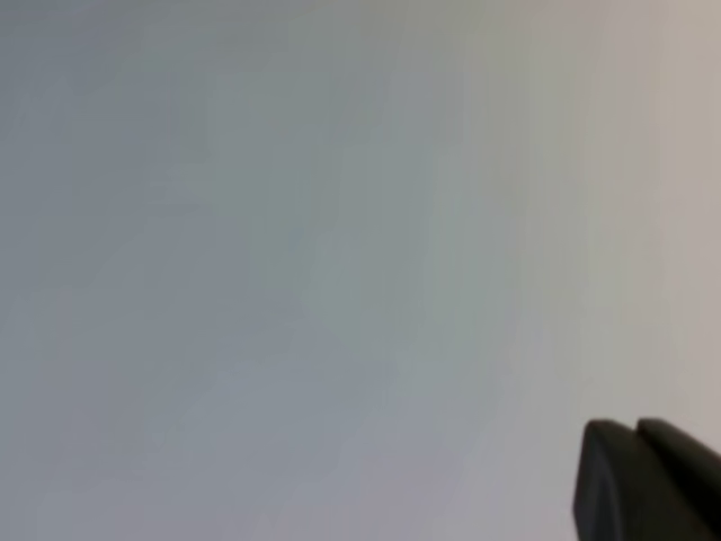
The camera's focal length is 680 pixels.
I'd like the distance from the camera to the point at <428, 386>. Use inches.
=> It's 17.6in away.
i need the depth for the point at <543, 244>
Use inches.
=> Looks like 17.0in.
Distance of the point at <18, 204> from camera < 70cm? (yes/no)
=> Yes.
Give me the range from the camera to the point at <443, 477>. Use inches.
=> 17.9in or so.
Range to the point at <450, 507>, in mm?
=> Somewhere near 458mm.
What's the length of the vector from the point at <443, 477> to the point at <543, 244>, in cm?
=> My estimate is 16.6cm.
